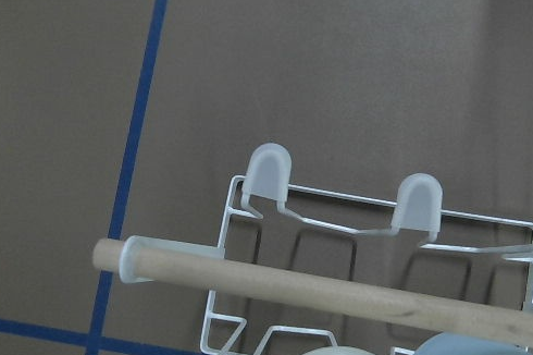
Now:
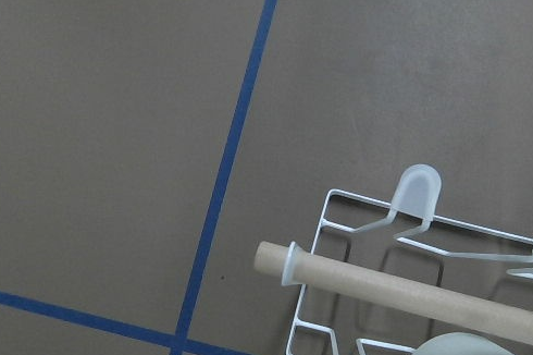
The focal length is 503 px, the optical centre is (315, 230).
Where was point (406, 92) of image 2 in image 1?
[309, 66]
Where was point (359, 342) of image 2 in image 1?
[270, 330]
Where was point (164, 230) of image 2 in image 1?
[71, 227]
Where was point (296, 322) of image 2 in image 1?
[208, 315]
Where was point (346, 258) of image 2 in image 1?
[257, 245]
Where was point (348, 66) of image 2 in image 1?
[248, 44]
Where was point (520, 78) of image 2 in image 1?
[425, 44]
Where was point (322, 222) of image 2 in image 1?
[228, 210]
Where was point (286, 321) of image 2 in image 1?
[199, 314]
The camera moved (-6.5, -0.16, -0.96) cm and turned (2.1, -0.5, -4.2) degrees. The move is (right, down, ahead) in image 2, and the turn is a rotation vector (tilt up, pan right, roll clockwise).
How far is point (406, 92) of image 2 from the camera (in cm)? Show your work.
In image 1: (309, 66)
Lens distortion: small
Without the rotation = (309, 66) rotated by (-2.1, 0.5, 4.2) degrees = (325, 86)
Disparity in x = 325 − 406 = -81 px
Pixels from centre = 325 − 315 = 10 px
Depth = (focal length × move right − pixels from centre × move ahead) / disparity = (503 × (-6.5) − 10 × (-0.96)) / (-81) = (-3269.5 − (-9.6)) / (-81) = -3259.9 / (-81) = 40.2 cm
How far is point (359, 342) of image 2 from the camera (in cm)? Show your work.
In image 1: (270, 330)
Lens distortion: small
Without the rotation = (270, 330) rotated by (-2.1, 0.5, 4.2) degrees = (266, 346)
Disparity in x = 266 − 359 = -93 px
Pixels from centre = 266 − 315 = -49 px
Depth = (focal length × move right − pixels from centre × move ahead) / disparity = (503 × (-6.5) − (-49) × (-0.96)) / (-93) = (-3269.5 − 47.04) / (-93) = -3316.54 / (-93) = 35.7 cm
